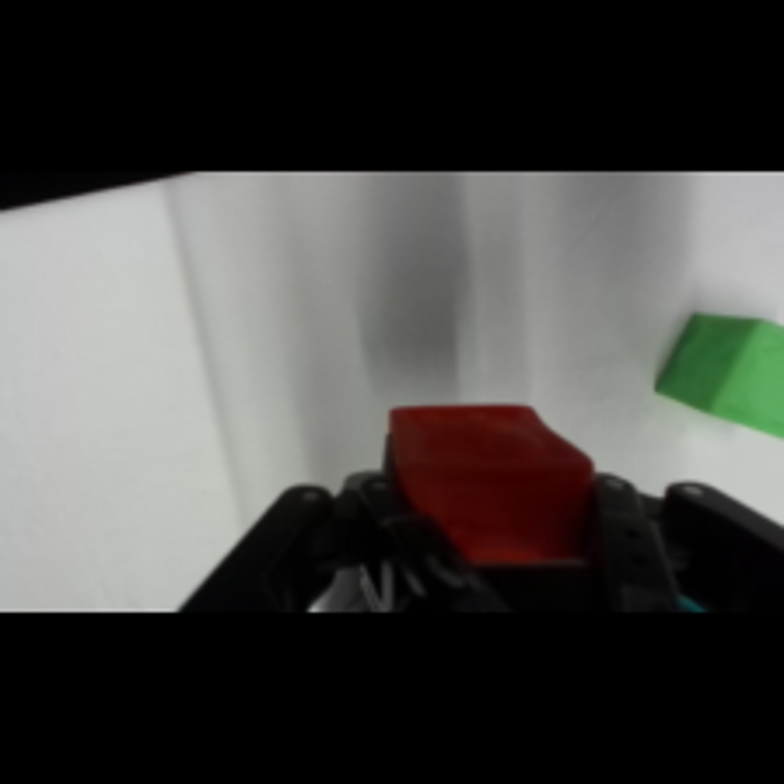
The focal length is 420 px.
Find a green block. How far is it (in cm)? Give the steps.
Location: (729, 369)
Edge pixels: (719, 413), (747, 320)
Size in pixels = √((747 - 719)² + (413 - 320)²) = 97 px
Real size ≈ 5.2 cm
Distance from the camera = focal length · real size / size in pixels = 420 · 5.2 / 97 = 22.5 cm
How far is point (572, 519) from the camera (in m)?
0.116
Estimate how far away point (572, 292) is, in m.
0.266
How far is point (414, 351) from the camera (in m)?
0.277
